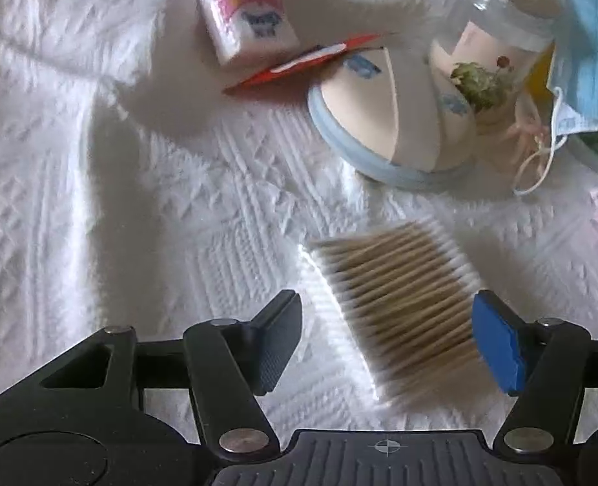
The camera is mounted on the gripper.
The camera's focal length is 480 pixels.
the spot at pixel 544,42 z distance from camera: 25.6 centimetres.
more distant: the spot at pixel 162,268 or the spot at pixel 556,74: The spot at pixel 556,74.
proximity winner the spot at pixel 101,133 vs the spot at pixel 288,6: The spot at pixel 101,133.
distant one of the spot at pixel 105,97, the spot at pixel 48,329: The spot at pixel 105,97.
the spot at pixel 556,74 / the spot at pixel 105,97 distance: 26.6 centimetres.
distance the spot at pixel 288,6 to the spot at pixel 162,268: 23.5 centimetres.
